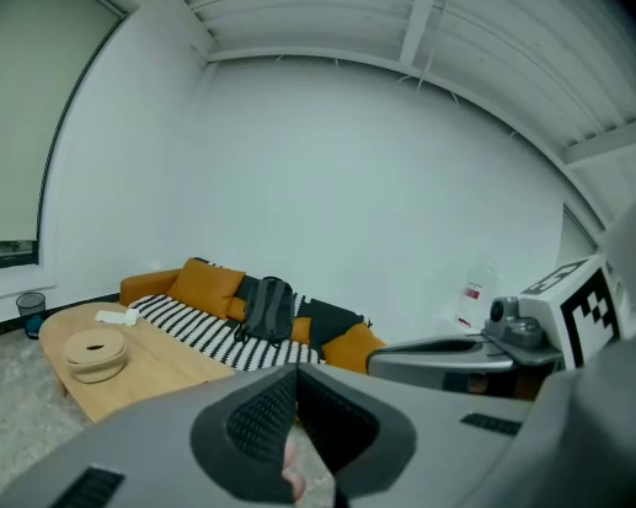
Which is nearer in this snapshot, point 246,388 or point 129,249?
point 246,388

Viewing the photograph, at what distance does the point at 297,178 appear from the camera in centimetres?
135.4

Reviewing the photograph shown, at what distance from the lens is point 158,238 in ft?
4.782

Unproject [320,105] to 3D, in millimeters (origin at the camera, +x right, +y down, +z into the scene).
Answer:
(55, -1225, 1335)

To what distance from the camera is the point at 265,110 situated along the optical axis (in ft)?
4.483

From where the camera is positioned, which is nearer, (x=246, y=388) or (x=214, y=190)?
(x=246, y=388)

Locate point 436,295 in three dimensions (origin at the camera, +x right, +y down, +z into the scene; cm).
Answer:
(92.1, 30.5, 132.3)

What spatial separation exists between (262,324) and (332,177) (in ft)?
3.699

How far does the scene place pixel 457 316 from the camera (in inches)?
51.60

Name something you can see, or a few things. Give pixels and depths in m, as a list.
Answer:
- backpack (266,308): 1.131 m

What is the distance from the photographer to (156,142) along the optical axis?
124.3 centimetres

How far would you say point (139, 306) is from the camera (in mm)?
821

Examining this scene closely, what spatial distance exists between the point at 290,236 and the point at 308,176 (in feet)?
1.546

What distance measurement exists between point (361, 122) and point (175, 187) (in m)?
1.738

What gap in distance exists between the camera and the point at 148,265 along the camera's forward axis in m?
1.467

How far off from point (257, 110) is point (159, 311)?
177.6cm

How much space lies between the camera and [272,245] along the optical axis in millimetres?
1370

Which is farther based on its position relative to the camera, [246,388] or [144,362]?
[144,362]
